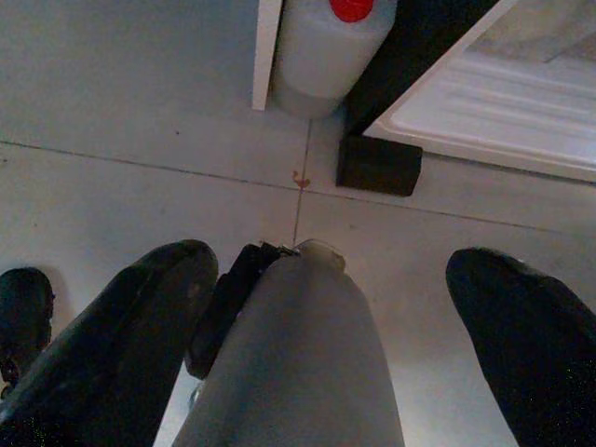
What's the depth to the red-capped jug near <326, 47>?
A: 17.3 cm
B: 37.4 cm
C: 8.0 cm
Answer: B
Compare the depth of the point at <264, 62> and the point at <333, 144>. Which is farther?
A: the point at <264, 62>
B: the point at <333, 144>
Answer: B
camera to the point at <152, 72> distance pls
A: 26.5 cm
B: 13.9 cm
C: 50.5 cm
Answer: C
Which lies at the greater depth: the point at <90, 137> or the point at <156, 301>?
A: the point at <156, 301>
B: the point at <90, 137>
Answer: B
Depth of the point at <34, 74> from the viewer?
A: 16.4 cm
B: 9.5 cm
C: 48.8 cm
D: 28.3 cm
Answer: C
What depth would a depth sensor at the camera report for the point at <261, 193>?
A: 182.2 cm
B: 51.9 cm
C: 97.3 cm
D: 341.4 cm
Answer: B
